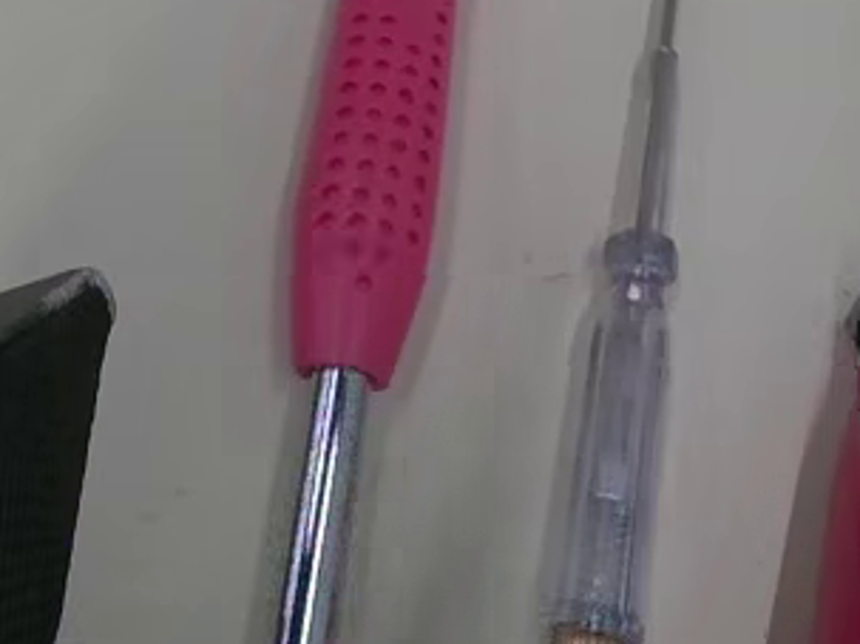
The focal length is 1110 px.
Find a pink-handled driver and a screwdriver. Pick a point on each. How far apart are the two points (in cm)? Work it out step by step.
Pink-handled driver: pixel (381, 109), depth ≈ 17.7 cm
Screwdriver: pixel (594, 639), depth ≈ 16.1 cm
Gap in the image plane ≈ 8.5 cm
Depth gap = 17.7 − 16.1 = 1.6 cm
Straight-line distance = √(gap in the image plane² + depth gap²) = √(8.5² + 1.6²) = 8.6 cm
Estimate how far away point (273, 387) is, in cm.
17.1
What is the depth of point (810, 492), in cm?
17.6
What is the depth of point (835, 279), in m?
0.193
